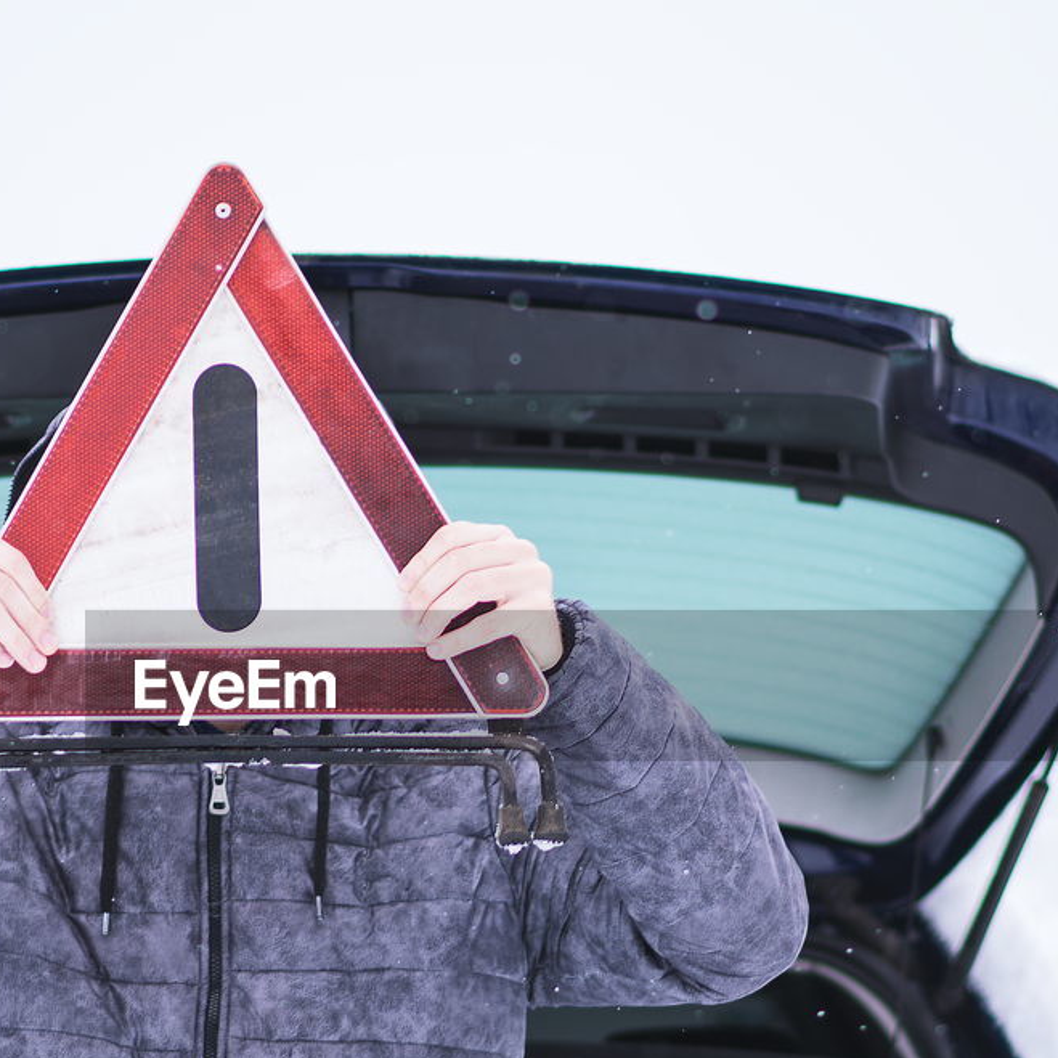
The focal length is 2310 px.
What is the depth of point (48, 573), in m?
1.422
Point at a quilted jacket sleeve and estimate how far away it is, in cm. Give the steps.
Position in the image: (649, 848)
Endpoints: (583, 606), (689, 1001)
Span in pixels = √((689 − 583)² + (1001 − 606)²) = 409 px
True span ≈ 28.0 cm
Distance from the camera = focal length × true span ÷ span in pixels = 2310 × 28.0 ÷ 409 = 158.1 cm
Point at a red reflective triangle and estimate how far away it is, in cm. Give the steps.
Position in the image: (347, 443)
Endpoints: (204, 177), (248, 715)
Span in pixels = √((248 − 204)² + (715 − 177)²) = 540 px
True span ≈ 33.2 cm
Distance from the camera = focal length × true span ÷ span in pixels = 2310 × 33.2 ÷ 540 = 142.0 cm
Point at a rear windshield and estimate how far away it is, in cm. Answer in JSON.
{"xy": [614, 540], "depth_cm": 197.7}
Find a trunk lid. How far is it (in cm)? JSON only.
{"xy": [516, 394], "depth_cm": 174.8}
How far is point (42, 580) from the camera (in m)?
1.421
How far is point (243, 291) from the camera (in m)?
1.433
